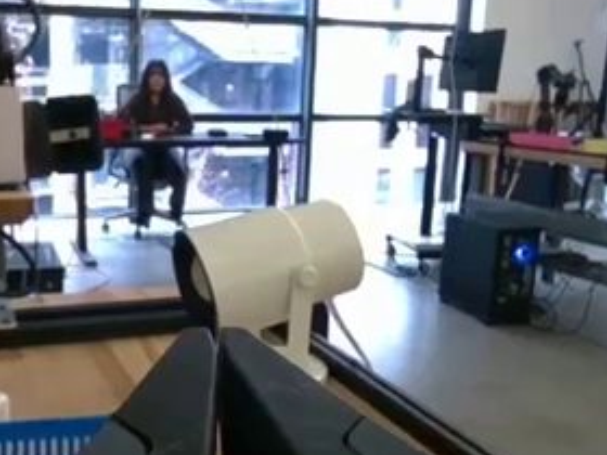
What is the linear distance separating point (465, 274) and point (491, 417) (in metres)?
1.100

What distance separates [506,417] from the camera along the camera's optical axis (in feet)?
8.419

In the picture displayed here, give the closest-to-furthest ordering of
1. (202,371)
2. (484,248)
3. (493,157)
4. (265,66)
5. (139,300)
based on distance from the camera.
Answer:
(202,371) < (139,300) < (484,248) < (493,157) < (265,66)

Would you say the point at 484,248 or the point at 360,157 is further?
the point at 360,157

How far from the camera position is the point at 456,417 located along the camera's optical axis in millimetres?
2528

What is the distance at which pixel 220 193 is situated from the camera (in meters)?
4.496

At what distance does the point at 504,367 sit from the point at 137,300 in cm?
244.3

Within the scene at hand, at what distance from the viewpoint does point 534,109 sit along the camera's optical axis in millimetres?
3825

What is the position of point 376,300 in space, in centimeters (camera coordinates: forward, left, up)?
(372.0, -34.7, -36.9)

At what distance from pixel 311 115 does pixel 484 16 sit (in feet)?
4.072

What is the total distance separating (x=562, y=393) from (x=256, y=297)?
2.454 m

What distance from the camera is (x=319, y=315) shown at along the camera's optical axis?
0.718m

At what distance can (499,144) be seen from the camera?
12.036 feet

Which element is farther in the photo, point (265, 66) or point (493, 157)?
point (265, 66)

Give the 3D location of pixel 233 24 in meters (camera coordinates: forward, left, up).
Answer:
(4.447, 0.450, 1.265)

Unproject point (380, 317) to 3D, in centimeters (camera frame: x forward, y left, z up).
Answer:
(349.8, -34.7, -42.9)

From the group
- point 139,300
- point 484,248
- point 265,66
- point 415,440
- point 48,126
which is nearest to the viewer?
point 48,126

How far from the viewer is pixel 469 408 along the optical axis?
2.596m

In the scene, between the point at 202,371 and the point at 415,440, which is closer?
the point at 202,371

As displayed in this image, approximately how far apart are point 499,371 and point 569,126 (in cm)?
142.6

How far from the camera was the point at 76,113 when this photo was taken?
538 millimetres

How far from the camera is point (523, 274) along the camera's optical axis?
11.370 feet

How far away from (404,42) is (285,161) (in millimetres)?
1113
